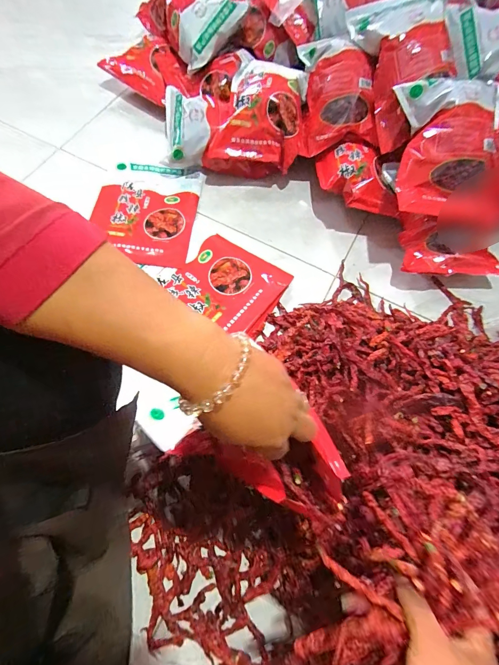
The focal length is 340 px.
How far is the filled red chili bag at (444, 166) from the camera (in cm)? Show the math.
Endpoints: (491, 111), (398, 209)
Actual size ≈ 26.3 cm
Size in pixels = √((491 - 398)² + (209 - 111)²) = 135 px
Distance from the camera = focal length · actual size / size in pixels = 340 · 26.3 / 135 = 66.2 cm
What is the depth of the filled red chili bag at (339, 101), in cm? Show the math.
Endpoints: (364, 53), (302, 154)
Actual size ≈ 27.3 cm
Size in pixels = √((364 - 302)² + (154 - 53)²) = 119 px
Distance from the camera = focal length · actual size / size in pixels = 340 · 27.3 / 119 = 78.0 cm
